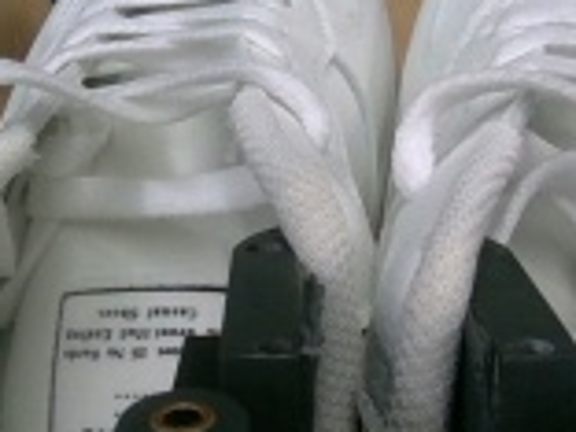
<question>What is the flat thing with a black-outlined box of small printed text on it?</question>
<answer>A shoe tongue</answer>
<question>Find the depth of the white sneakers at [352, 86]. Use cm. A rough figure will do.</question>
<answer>Around 17 cm</answer>
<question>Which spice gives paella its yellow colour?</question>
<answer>Saffron</answer>
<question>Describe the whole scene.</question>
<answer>Two white sneakers with white laces sit side by side, filling most of the view, with a bit of brown surface showing at the top. A gripper with black parts and two pale, textured fingers reaches in from the bottom. The left shoe has a printed label that appears upside down.</answer>
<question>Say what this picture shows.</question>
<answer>A close-up of a pair of white lace-up sneakers with a gripper's fingers in front of them.</answer>
